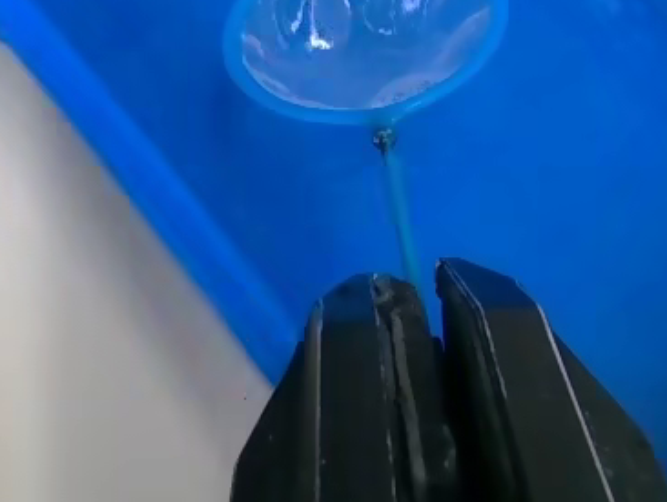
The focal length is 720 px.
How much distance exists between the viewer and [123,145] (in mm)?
132

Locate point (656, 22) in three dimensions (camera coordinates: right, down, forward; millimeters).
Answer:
(99, -69, 212)

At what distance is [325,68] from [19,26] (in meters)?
0.072

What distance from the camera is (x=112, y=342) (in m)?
0.198

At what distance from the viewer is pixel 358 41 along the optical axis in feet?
0.607

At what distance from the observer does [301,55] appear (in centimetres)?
18.5

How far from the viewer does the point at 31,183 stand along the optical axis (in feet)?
0.705

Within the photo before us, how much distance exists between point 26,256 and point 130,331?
0.041 meters

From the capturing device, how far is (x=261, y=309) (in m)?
0.113

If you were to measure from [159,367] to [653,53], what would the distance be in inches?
6.65

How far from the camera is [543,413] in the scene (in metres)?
0.061

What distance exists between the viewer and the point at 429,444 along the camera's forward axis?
0.206 ft

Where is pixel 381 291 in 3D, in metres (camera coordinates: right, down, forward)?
(0.005, 0.004, 0.080)

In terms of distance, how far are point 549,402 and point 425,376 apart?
1.2 centimetres

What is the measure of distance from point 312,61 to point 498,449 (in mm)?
142

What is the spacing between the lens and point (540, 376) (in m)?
0.064

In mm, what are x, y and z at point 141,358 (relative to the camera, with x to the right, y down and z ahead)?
(-52, 29, 195)
